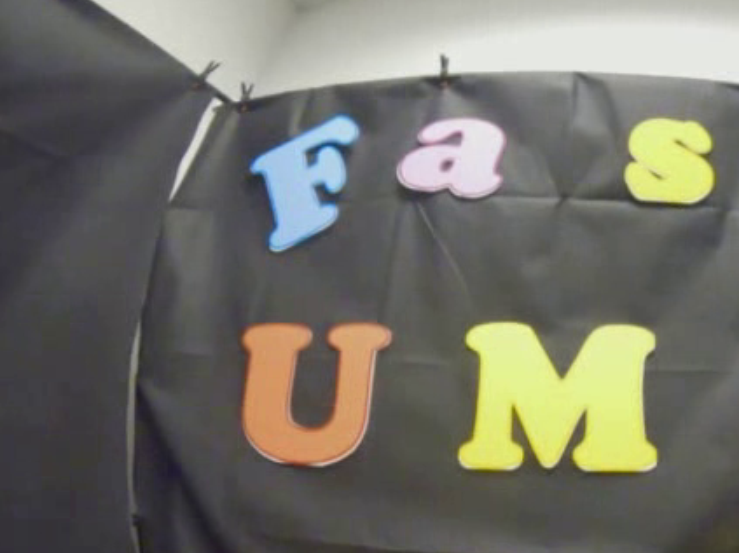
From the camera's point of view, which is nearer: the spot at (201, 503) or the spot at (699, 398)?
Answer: It's the spot at (699, 398).
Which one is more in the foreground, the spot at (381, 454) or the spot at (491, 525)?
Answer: Closer: the spot at (491, 525)
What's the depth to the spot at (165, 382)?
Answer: I'd estimate 47.0 inches.
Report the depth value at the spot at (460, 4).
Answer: 67.7 inches from the camera.
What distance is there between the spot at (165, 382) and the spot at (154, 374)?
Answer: About 1.6 inches, straight-line.
